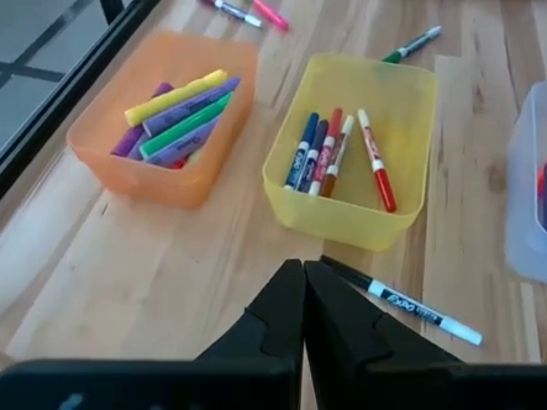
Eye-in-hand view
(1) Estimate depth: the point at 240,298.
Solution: 0.330 metres.
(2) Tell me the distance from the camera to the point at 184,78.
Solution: 0.480 metres.
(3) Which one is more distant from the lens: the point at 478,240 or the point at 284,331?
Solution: The point at 478,240.
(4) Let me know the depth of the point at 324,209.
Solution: 0.317 metres.
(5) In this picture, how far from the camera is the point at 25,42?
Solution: 2.166 metres.
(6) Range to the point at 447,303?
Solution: 0.323 metres.
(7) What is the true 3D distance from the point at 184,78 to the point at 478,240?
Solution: 0.364 metres.
